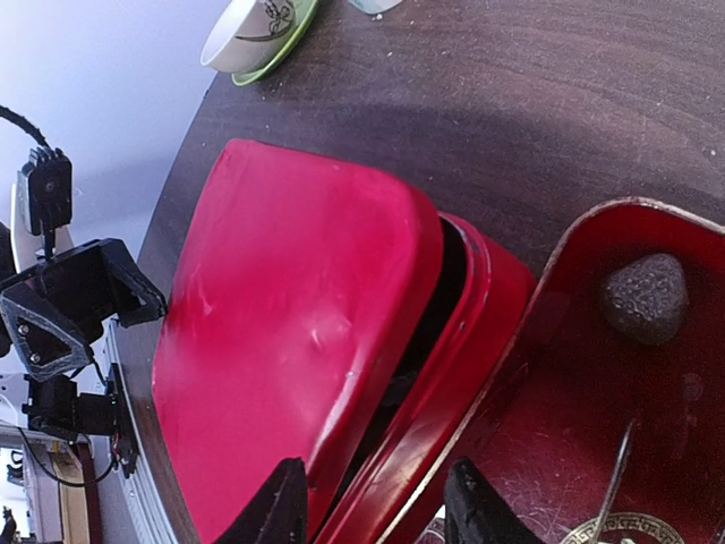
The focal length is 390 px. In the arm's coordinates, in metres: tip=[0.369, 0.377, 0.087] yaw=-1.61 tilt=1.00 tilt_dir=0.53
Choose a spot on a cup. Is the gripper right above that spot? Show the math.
Cup: at (253, 28)
Spot straight below the gripper: (481, 450)
Offset right in the picture: about -0.132 m
Offset up in the picture: about 0.328 m
Picture right, in the arm's axes = (cos(yaw), sin(yaw)) = (cos(-1.61), sin(-1.61)) = (-0.039, -0.999)
Picture up, in the arm's axes = (-sin(yaw), cos(yaw)) = (0.999, -0.039)
Move = offset right * picture right + offset up * picture up = -0.132 * (-0.039, -0.999) + 0.328 * (0.999, -0.039) = (0.333, 0.119) m
New position = tip + move = (0.369, 0.377) + (0.333, 0.119) = (0.702, 0.496) m
Distance to move = sqrt(0.333^2 + 0.119^2) = 0.354 m
Lined up (within 0.02 m)? 0.354 >= 0.02, so no
